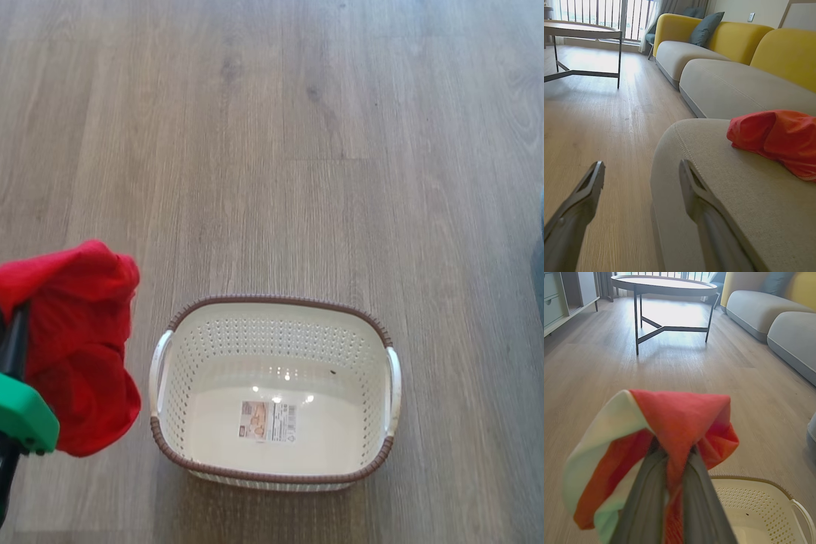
In this image, the depth of the surface at [758, 196] is roughly 11 inches.
Judging by eye, the surface at [602, 15] is 124 inches from the camera.
In this image, the depth of the surface at [675, 119] is roughly 51 inches.
From where the picture was taken, the surface at [548, 121] is about 38 inches away.
Looking at the surface at [668, 131] and the surface at [620, 9], the camera sits closer to the surface at [668, 131].
